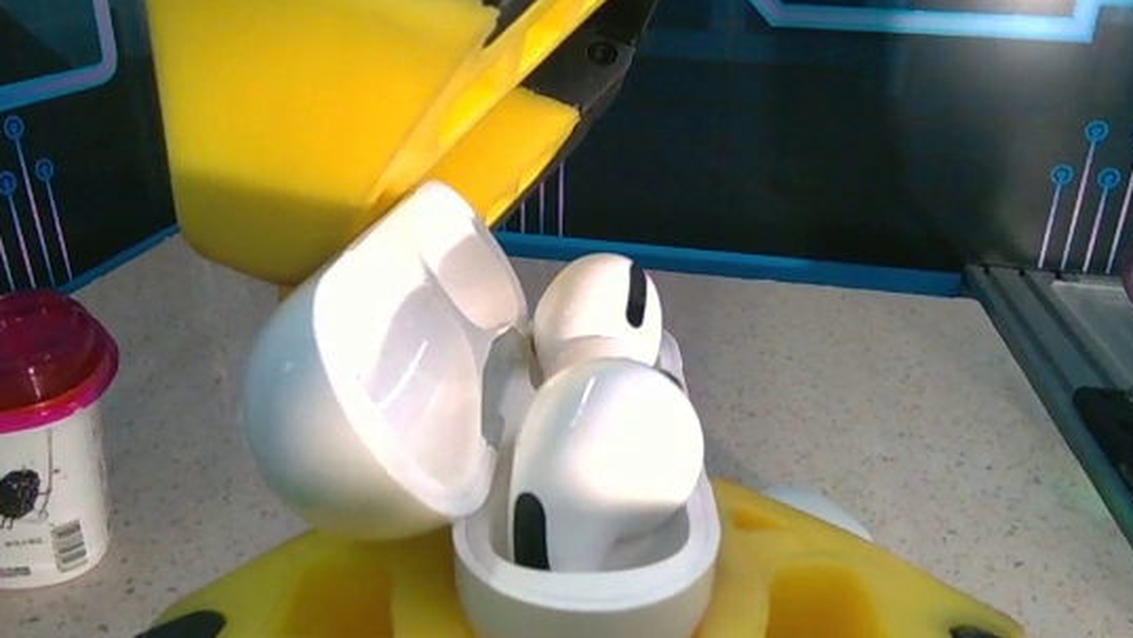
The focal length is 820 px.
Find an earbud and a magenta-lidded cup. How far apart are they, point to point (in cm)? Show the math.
Earbud: at (607, 453), depth ~ 6.2 cm
Magenta-lidded cup: at (5, 375), depth ~ 32.2 cm
Difference in the image plane ~ 23.2 cm
Depth difference = 32.2 - 6.2 = 26.0 cm
Distance = sqrt(difference in the image plane**2 + depth difference**2) = sqrt(23.2**2 + 26.0**2) = 34.8 cm
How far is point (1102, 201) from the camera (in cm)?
67.8
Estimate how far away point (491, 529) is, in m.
0.062
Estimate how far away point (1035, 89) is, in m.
0.659
